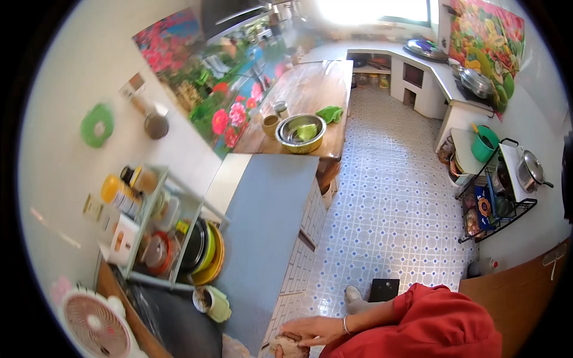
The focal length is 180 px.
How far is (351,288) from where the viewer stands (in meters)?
1.149

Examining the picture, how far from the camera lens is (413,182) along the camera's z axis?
1.482 meters

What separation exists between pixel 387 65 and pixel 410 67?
68.1 cm

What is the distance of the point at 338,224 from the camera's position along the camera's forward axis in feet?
4.801

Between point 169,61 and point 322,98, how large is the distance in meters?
1.084

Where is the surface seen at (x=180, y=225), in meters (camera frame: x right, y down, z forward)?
(-0.481, 0.192, 0.621)

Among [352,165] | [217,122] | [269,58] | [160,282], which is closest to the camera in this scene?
[160,282]

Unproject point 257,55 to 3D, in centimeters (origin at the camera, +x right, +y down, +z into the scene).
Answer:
(-34.1, -101.9, 124.1)

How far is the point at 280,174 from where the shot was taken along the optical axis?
2.953ft

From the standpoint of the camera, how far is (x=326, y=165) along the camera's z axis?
4.112 ft

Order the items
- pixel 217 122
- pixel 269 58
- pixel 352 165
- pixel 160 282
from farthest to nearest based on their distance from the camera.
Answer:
pixel 352 165 → pixel 269 58 → pixel 217 122 → pixel 160 282

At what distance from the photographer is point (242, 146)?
118.7 cm

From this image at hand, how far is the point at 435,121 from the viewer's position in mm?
1909

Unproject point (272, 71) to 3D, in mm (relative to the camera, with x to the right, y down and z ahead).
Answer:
(-246, -1015, 1525)

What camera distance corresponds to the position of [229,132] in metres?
1.128

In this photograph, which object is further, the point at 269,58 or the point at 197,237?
the point at 269,58

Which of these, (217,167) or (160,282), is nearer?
(160,282)

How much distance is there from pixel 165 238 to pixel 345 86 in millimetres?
1553

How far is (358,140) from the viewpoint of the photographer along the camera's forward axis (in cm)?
191.3

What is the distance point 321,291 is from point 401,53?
9.061 feet

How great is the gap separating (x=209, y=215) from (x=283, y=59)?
63.99 inches

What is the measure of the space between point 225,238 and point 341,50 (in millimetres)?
2337
